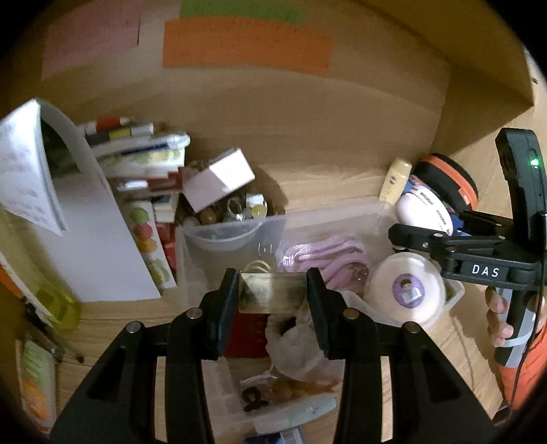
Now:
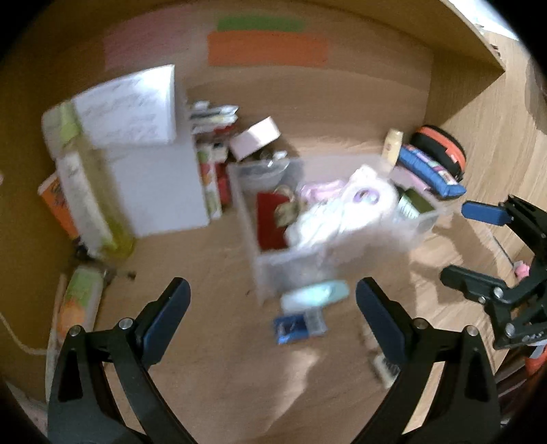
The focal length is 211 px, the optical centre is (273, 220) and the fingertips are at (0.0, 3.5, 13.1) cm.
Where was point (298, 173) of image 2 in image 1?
[278, 231]
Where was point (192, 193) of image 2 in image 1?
[134, 262]
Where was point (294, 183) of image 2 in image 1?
[273, 242]
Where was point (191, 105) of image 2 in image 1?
[129, 133]
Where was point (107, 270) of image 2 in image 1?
[55, 347]
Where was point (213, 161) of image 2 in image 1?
[156, 222]
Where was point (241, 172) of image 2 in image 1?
[197, 235]
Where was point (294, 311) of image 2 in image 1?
[268, 431]
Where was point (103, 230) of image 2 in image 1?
[36, 301]
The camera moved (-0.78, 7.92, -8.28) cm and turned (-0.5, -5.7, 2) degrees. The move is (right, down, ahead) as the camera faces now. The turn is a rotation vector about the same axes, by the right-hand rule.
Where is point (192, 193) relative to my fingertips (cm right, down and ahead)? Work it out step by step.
Same point in image 1: (134, 262)
Lens distortion: too large to triangulate
Depth ≈ 25.4 cm
Right of the camera ≈ -10.3 cm
Down from the camera ≈ -3.4 cm
Offset = (right, down, depth) − fingertips = (-10.3, -3.4, 25.4) − (0.0, 3.5, 13.1) = (-10.3, -6.9, 12.3) cm
Between the fingers? no
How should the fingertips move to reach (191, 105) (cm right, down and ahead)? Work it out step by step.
Same point in image 1: (129, 133)
Lens distortion: too large to triangulate
Depth ≈ 24.9 cm
Right of the camera ≈ -11.4 cm
Down from the camera ≈ -16.2 cm
Offset = (right, down, depth) − fingertips = (-11.4, -16.2, 24.9) − (0.0, 3.5, 13.1) = (-11.4, -19.7, 11.8) cm
Between the fingers? no
